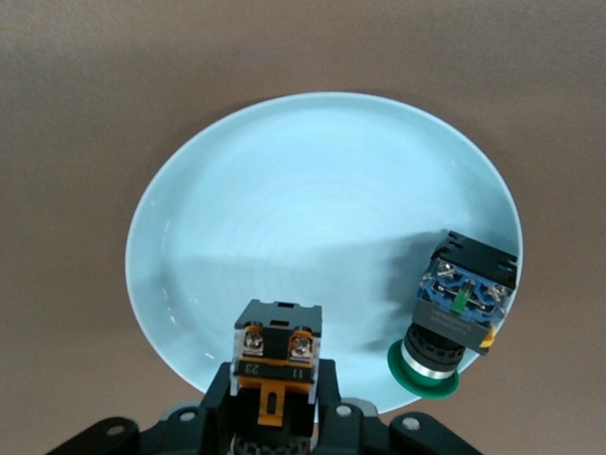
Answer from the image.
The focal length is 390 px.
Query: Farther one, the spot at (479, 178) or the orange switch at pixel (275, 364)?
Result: The spot at (479, 178)
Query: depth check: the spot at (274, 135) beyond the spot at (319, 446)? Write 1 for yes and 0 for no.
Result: 1
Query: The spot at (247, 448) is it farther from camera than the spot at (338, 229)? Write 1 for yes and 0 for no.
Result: 0
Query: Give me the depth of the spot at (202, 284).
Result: 20.2 cm
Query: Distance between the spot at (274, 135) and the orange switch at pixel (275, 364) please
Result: 9.4 cm
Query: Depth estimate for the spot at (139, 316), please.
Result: 18.5 cm
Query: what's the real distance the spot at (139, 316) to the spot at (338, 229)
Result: 10.5 cm
